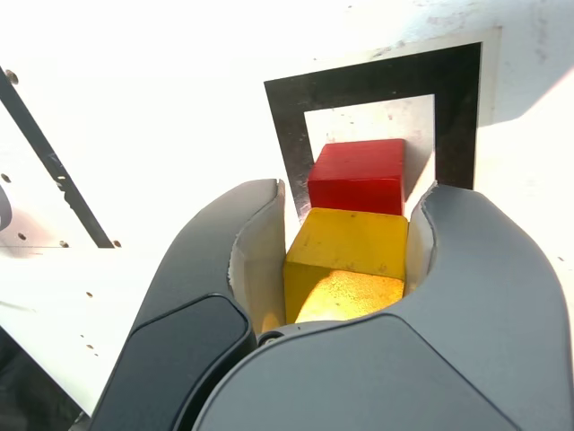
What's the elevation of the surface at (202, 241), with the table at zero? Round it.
4 inches

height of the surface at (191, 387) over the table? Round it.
6 inches

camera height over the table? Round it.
7 inches

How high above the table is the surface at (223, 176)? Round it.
0 inches

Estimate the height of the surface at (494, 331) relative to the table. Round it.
5 inches

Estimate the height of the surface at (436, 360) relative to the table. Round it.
5 inches

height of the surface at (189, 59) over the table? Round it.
0 inches

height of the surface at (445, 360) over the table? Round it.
5 inches

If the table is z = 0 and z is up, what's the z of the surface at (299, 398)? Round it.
6 inches

